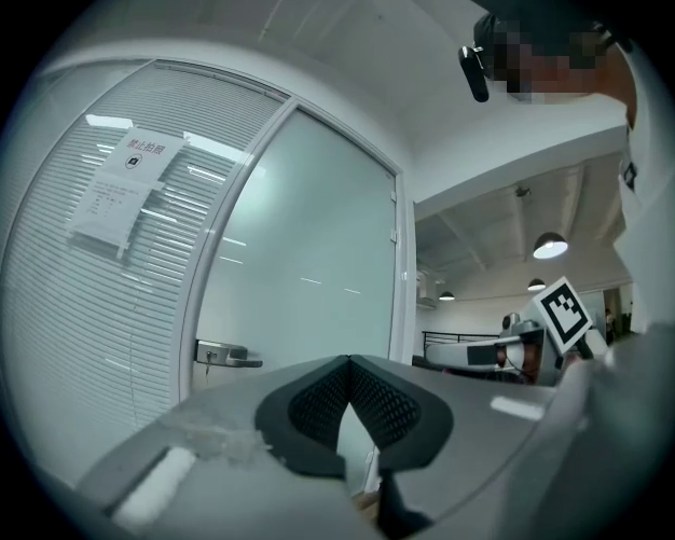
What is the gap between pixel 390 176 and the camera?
3.700 feet

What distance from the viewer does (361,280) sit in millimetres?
813

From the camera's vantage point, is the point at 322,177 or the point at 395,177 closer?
the point at 322,177

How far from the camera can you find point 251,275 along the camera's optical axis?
534 millimetres

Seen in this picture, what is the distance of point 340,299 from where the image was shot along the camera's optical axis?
0.726 m

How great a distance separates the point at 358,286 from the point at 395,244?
0.417m

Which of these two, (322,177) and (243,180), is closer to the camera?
(243,180)

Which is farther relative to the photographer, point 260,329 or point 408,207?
point 408,207

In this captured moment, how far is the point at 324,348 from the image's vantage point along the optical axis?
25.36 inches

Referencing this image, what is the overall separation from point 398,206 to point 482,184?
2.046ft

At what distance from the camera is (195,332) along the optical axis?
1.300 feet

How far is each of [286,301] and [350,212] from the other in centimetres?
55.9

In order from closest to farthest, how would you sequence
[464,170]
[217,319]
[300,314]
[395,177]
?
[217,319], [300,314], [464,170], [395,177]

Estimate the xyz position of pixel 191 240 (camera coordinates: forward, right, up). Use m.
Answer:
(0.393, -0.440, 0.087)

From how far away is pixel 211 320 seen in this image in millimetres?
436

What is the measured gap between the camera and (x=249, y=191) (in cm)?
55.8

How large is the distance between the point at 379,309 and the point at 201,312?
78.5cm

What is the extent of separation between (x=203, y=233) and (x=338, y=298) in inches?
22.38

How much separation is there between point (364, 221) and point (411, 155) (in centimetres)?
110.5

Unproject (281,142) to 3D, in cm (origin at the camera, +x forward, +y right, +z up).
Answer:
(66.2, -27.6, 62.8)

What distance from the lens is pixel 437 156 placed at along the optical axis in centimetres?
107.4

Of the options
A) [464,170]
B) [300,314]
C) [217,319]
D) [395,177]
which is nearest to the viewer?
[217,319]

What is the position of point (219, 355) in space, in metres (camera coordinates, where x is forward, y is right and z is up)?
(0.411, -0.369, -0.266)
